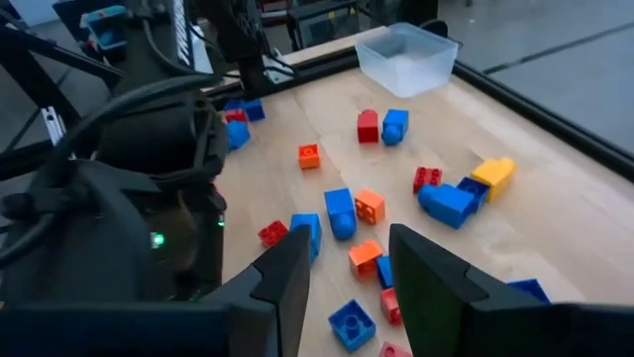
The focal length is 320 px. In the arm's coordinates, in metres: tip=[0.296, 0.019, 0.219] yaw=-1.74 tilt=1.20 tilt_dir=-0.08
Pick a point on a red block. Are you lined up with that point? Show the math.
Red block: pixel (369, 117)
Spot straight below the gripper: below the image
Gap right in the image ≈ 0.025 m
Gap up in the image ≈ 0.378 m
Image right, in the arm's axes = (cos(yaw), sin(yaw)) = (cos(-1.74), sin(-1.74)) = (-0.168, -0.986)
Image up, in the arm's axes = (-sin(yaw), cos(yaw)) = (0.986, -0.168)
Move = gap right × image right + gap up × image up = 0.025 × (-0.168, -0.986) + 0.378 × (0.986, -0.168) = (0.369, -0.088) m
Target = tip + move = (0.296, 0.019) + (0.369, -0.088) = (0.665, -0.069) m
Length of the move = √(0.369² + (-0.088)²) = 0.379 m
Lined up (within 0.02 m)? 0.379 ≥ 0.02, so no
